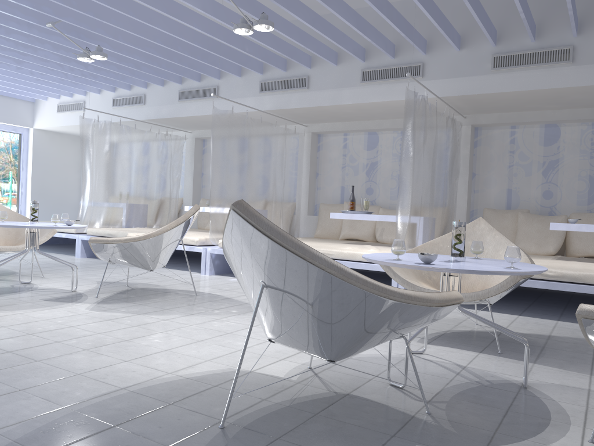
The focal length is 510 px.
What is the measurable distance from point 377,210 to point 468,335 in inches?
140

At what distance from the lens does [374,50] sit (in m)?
5.72

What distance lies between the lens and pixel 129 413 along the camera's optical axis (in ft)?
5.85

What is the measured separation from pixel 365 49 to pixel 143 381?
15.4 feet

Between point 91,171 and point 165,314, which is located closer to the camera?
point 165,314

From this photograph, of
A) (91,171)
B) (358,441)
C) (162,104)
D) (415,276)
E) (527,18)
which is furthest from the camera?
(162,104)

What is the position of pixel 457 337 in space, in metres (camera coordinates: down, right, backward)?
(0.71, 1.00, -3.19)

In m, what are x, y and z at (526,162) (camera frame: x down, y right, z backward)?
(-0.70, 2.68, -6.01)

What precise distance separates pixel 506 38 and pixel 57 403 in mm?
4933

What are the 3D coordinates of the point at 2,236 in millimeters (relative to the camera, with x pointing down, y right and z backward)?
(132, -2865, -4997)

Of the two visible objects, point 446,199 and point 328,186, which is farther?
point 328,186

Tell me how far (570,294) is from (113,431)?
5.20m

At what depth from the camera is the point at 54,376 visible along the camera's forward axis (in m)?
2.12

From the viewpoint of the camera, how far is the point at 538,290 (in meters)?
5.69

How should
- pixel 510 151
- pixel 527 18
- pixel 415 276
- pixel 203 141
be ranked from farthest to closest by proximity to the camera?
pixel 203 141, pixel 510 151, pixel 527 18, pixel 415 276

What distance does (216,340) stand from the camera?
9.35ft

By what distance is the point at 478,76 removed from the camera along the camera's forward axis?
514cm

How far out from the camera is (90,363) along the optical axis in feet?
7.63

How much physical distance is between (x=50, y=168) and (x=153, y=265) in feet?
21.1

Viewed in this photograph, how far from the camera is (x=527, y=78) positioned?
16.1 feet

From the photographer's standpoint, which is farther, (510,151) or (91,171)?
(91,171)

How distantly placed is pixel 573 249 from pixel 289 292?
474 centimetres

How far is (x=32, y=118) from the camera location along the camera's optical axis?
906cm
